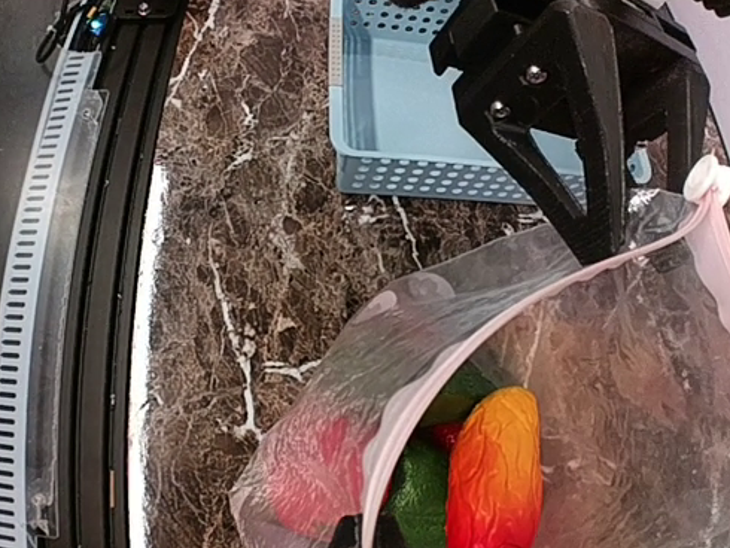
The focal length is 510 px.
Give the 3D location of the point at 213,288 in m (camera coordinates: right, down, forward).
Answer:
(-0.122, 0.011, 0.400)

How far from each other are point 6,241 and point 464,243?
1.357 ft

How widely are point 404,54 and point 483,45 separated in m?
0.37

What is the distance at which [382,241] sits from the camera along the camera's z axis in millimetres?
439

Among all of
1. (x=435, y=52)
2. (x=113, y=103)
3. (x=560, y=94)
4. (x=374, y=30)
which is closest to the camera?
(x=560, y=94)

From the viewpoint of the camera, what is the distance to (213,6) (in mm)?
489

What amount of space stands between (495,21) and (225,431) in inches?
13.11

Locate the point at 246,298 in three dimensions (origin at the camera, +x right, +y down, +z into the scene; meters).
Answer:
(-0.095, 0.020, 0.403)

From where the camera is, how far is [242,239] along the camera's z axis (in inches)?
16.41

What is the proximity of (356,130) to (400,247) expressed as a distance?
12.1 centimetres

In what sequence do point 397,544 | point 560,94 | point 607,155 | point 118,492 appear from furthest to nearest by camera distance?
point 118,492 > point 560,94 > point 607,155 > point 397,544

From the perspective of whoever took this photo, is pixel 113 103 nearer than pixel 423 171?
No

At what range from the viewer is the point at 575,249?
153 mm

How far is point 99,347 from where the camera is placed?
0.37 m

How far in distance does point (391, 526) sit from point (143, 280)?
0.36m

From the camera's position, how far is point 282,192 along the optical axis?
436 millimetres

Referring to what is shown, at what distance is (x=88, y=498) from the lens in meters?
0.33

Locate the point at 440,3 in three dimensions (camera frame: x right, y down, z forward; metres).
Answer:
(0.075, -0.272, 0.461)

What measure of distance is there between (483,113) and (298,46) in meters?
0.38

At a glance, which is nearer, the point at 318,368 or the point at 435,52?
the point at 435,52

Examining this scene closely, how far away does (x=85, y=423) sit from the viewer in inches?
13.71

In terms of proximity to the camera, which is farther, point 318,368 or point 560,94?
point 318,368

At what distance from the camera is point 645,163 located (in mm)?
480
